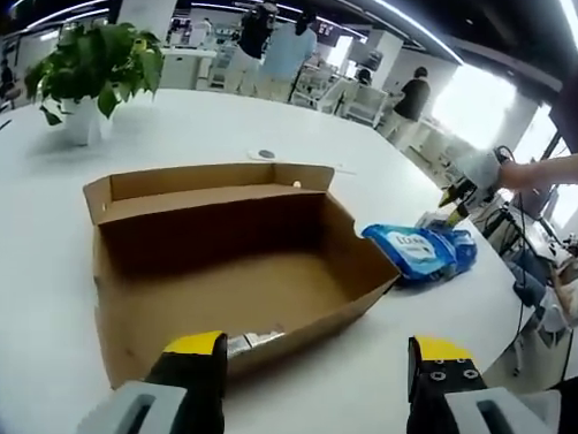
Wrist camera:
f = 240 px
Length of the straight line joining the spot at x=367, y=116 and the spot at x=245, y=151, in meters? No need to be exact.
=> About 2.95 meters.
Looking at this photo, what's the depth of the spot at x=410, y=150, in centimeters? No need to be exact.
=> The depth is 381 centimeters.
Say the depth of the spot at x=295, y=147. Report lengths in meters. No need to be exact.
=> It's about 0.65 meters away.
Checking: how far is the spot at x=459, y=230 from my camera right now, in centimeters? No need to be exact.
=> It's about 45 centimeters away.
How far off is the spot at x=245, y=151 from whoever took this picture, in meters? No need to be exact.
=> 0.56 meters from the camera.
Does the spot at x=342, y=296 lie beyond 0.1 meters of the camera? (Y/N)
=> Y
